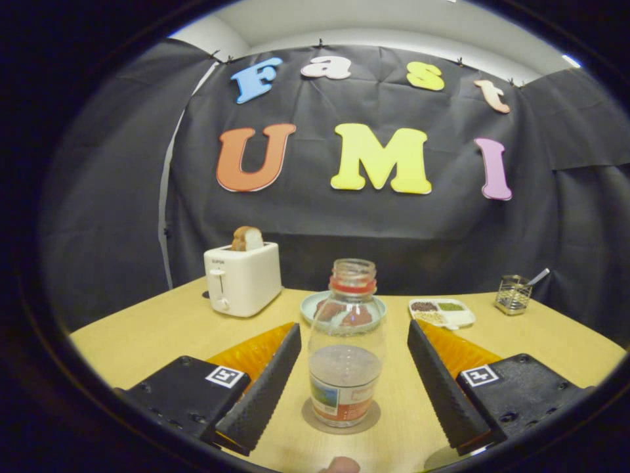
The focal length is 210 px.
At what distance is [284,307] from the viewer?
1.580ft

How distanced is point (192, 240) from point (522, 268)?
130.1 cm

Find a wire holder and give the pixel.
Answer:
(512, 295)

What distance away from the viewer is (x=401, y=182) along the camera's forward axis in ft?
2.04

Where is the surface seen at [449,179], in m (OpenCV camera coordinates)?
(0.444, -0.232, 0.599)

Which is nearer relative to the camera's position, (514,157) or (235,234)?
(235,234)

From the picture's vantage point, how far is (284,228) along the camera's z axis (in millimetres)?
651

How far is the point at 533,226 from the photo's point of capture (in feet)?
1.76

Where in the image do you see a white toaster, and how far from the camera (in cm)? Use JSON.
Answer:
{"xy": [243, 278], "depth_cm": 39.7}

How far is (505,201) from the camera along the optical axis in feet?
1.85

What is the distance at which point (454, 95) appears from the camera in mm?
595

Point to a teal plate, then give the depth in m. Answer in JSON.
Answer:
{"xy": [310, 305], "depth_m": 0.447}

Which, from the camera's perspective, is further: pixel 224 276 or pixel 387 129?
pixel 387 129

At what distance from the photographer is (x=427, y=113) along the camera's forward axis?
618 millimetres

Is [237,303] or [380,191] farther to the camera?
[380,191]

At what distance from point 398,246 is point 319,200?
287 millimetres

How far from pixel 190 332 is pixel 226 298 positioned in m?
0.11

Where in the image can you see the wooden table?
(149, 335)

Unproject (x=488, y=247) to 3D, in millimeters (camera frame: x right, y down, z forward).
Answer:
(603, 38, 575)

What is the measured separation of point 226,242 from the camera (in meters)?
0.69

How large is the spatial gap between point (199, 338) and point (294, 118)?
0.79 metres

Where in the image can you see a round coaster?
(317, 424)
